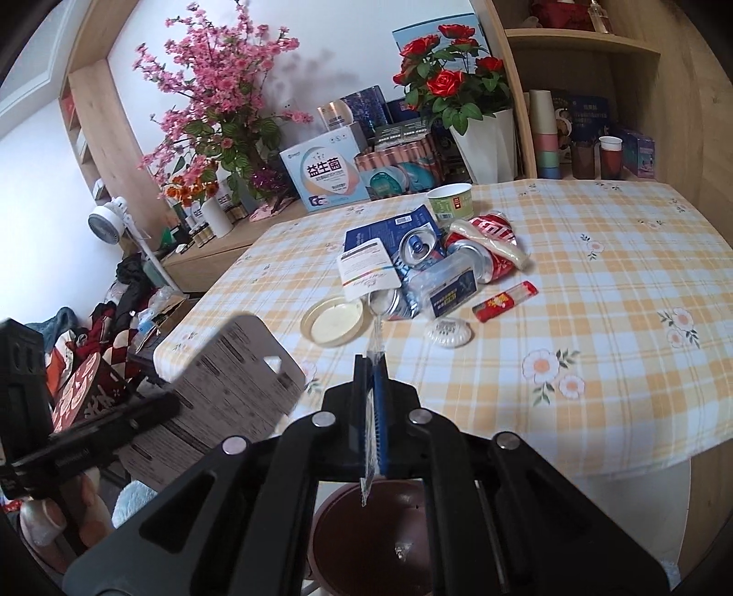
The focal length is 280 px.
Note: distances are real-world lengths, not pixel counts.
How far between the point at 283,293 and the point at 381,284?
0.232 meters

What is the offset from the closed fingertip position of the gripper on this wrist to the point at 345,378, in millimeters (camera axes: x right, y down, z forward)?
(-25, 57, 176)

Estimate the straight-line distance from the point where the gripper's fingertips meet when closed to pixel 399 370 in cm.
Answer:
16.9

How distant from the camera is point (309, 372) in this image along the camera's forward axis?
32.9 centimetres

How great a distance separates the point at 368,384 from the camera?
10.3 centimetres

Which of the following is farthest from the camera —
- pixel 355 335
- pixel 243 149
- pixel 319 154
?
pixel 243 149

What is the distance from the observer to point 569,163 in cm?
59.2

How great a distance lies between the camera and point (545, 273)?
1.028 feet

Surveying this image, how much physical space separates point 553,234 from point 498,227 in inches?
4.57

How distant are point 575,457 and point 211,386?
292 mm

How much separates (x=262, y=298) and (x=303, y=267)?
102mm

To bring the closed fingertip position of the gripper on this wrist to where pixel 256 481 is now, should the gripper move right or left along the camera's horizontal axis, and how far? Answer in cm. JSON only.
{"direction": "left", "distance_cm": 3.2}

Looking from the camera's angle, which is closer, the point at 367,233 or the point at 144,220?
the point at 367,233

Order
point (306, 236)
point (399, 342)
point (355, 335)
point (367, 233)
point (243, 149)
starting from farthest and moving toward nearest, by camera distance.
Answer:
1. point (243, 149)
2. point (306, 236)
3. point (367, 233)
4. point (355, 335)
5. point (399, 342)

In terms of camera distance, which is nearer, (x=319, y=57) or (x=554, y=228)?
(x=554, y=228)

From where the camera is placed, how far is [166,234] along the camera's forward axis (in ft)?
4.911

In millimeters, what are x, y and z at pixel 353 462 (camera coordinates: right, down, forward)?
(-4, 46, 67)

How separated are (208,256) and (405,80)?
1.109 meters

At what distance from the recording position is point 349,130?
2.275 feet

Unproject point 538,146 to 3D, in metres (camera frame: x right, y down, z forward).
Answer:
(0.397, -0.342, 0.499)

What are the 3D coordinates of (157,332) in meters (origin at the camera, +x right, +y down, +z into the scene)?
(-1.006, 0.184, 1.074)

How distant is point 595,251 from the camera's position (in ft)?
0.998

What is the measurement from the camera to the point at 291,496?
0.161 ft

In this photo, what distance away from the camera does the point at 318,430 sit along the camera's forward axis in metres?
0.075

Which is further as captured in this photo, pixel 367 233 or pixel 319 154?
pixel 319 154

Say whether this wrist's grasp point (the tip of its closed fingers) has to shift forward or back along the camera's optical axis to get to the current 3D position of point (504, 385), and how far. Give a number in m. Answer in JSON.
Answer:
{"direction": "forward", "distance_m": 0.101}

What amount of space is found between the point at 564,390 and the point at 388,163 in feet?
2.058
